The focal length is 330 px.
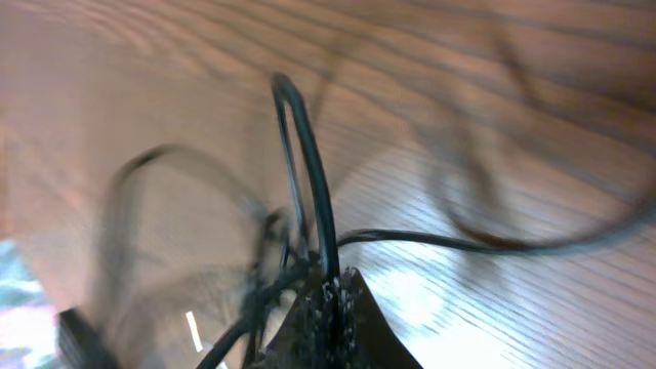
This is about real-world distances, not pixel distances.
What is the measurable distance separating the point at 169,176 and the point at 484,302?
261 mm

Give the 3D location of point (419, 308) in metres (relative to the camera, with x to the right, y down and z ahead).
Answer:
(0.049, 0.064, 0.171)

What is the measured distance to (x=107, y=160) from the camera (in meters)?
0.364

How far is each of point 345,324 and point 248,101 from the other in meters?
0.188

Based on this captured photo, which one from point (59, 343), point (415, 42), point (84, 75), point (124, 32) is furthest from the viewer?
point (59, 343)

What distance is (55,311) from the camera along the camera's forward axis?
0.537 metres

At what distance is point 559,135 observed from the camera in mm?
129

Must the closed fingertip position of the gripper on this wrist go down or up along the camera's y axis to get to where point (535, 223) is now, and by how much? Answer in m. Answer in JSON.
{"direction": "up", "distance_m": 0.018}

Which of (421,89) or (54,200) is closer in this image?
(421,89)

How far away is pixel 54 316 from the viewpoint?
19.52 inches

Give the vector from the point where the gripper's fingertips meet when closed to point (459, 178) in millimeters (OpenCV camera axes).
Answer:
(62, -37, 58)

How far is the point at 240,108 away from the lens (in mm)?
232

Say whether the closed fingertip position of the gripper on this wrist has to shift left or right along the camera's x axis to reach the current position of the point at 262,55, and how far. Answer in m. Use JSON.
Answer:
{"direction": "left", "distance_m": 0.040}

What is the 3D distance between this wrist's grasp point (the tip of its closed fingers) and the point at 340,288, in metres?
0.015

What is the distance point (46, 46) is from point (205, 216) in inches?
14.91

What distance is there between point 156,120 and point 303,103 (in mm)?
170

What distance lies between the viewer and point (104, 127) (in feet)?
1.184

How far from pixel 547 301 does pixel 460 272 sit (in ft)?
0.116

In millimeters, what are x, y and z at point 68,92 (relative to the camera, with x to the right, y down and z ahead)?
(-318, -112, 407)

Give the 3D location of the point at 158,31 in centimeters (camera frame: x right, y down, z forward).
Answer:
(-14.2, -12.9, 28.1)

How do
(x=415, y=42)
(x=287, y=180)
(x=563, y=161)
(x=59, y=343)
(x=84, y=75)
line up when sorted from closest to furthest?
(x=563, y=161), (x=415, y=42), (x=287, y=180), (x=84, y=75), (x=59, y=343)

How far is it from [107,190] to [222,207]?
0.674ft

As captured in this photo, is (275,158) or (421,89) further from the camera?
(275,158)

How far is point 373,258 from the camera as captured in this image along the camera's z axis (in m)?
0.184

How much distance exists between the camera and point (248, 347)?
25.5 cm

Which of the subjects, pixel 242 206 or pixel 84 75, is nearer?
pixel 242 206

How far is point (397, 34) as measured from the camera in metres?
0.162
